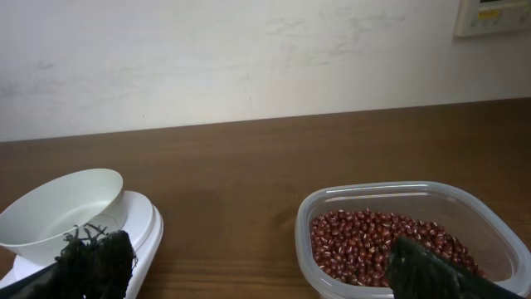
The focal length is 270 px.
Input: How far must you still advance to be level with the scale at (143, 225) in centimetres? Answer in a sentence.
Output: The approach depth from the fingertips to the scale at (143, 225) is about 17.2 centimetres.
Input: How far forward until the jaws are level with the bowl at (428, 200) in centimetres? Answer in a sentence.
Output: The gripper's remaining advance to be level with the bowl at (428, 200) is 14.2 centimetres.
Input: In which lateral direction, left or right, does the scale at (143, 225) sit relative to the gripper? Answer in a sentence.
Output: To line up with the scale at (143, 225), the gripper must shift left.
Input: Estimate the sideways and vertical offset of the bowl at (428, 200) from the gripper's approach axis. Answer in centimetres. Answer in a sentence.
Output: The gripper should go 15.7 centimetres to the right and 8.0 centimetres down.
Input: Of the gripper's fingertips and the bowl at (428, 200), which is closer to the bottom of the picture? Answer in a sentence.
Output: The gripper's fingertips are closer to the bottom edge than the bowl at (428, 200).
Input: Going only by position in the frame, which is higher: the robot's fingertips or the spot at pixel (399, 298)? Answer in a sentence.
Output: In the frame, the robot's fingertips appear higher than the spot at pixel (399, 298).
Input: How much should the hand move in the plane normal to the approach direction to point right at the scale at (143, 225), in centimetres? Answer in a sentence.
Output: Move the gripper 14.0 centimetres to the left and 13.7 centimetres down.
